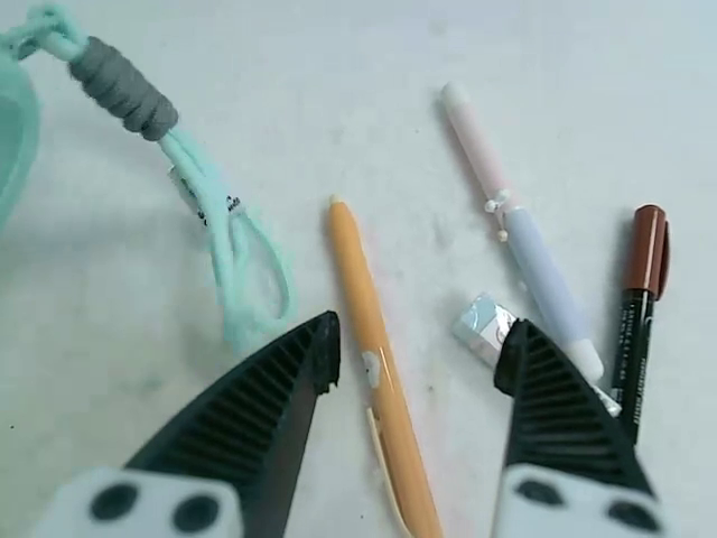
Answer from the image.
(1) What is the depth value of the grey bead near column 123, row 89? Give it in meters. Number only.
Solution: 0.141
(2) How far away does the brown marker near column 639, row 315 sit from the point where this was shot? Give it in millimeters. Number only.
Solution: 197
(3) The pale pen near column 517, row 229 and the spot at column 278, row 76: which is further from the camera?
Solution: spot at column 278, row 76
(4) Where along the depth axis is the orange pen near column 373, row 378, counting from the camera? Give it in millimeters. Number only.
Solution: 187
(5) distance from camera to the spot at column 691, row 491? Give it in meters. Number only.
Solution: 0.182
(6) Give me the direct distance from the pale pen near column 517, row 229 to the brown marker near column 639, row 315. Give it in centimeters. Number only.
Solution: 5.7
